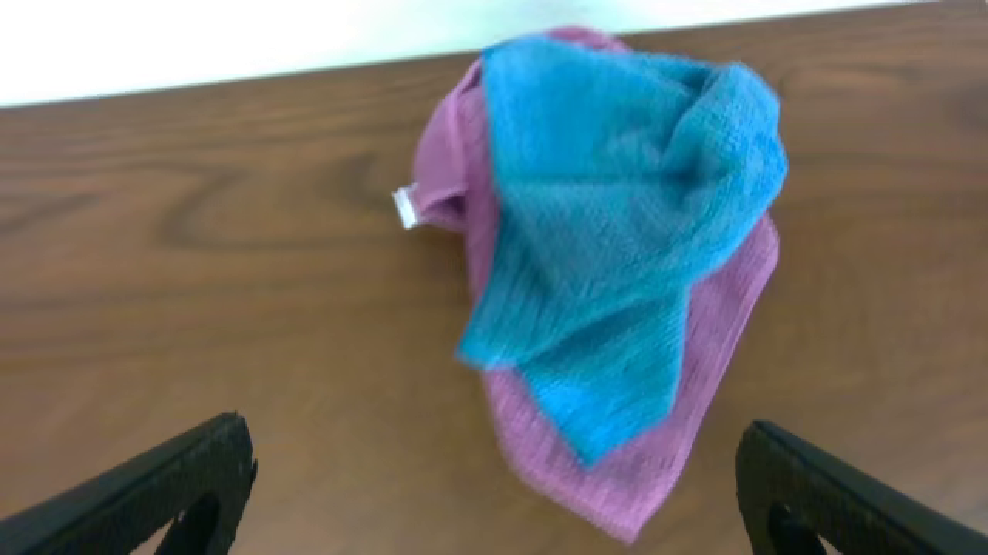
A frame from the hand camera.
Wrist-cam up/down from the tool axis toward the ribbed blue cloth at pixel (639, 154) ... Up
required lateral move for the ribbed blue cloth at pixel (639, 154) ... Right
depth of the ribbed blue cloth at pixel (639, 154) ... 22.5 cm
